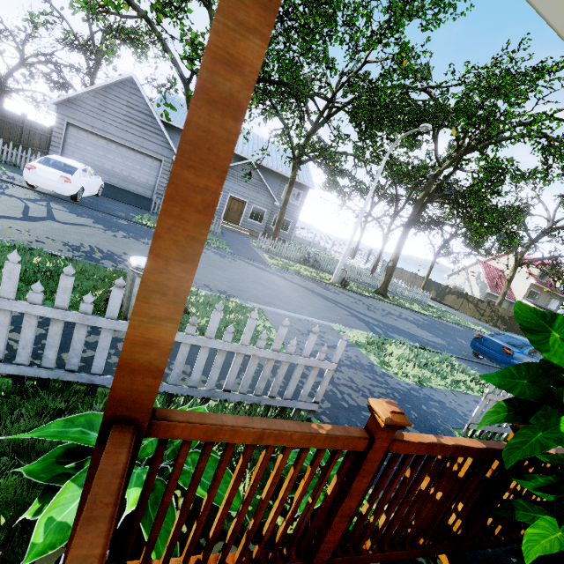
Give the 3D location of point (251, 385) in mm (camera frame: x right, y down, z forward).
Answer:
(-411, 1398, 3809)

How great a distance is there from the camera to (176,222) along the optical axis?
2.42 ft

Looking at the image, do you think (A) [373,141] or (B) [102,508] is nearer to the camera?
(B) [102,508]

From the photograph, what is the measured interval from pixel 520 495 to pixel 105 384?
3.40 meters

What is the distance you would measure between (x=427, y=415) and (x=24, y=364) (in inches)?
218

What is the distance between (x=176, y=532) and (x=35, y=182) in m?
13.8

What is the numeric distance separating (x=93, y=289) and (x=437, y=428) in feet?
20.1

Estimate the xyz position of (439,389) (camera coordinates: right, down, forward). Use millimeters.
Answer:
(3493, 2377, 6262)

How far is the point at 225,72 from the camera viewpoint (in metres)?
0.67

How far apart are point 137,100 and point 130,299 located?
17.0 meters

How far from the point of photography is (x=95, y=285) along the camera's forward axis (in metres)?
5.03

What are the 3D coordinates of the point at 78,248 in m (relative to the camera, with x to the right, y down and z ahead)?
(-4.85, -0.79, 6.73)

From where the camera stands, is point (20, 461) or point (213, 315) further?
point (213, 315)

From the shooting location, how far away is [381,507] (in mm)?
1469

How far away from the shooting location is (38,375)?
8.09 ft

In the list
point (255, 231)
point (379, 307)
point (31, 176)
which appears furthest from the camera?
point (255, 231)

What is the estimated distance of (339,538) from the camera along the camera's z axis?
1.39m

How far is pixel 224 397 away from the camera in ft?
10.1

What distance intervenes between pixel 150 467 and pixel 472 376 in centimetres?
970

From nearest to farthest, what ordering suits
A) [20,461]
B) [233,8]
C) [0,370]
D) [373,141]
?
[233,8]
[20,461]
[0,370]
[373,141]

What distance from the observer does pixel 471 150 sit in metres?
16.2

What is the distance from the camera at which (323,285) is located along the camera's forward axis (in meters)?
14.8

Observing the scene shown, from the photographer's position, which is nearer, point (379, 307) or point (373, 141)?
point (379, 307)
